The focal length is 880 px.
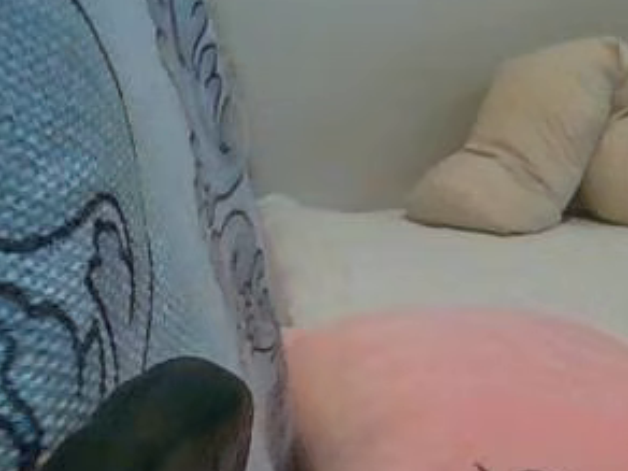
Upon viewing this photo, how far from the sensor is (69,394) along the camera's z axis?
109 mm

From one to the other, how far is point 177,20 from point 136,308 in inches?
4.14

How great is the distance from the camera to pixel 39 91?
0.12m

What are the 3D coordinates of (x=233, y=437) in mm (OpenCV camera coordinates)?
(-9, 23, 98)

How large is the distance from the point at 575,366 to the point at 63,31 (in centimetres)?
38.6

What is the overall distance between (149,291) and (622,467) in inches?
11.57

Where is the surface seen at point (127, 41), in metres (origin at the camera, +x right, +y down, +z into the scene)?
(-0.030, -0.032, 0.155)

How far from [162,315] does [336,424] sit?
0.29 metres

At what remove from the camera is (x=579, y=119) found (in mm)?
1329

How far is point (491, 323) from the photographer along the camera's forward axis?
513 millimetres

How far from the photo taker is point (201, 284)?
176 millimetres

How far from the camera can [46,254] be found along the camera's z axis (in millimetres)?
112

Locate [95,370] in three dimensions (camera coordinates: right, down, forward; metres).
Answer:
(-0.027, 0.017, 0.114)

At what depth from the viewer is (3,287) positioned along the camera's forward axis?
106mm

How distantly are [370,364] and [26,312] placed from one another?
372 millimetres

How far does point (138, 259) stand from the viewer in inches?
5.22

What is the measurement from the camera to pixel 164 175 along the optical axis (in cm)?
16.0

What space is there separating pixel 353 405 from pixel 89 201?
0.33 meters

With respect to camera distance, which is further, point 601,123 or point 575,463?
point 601,123
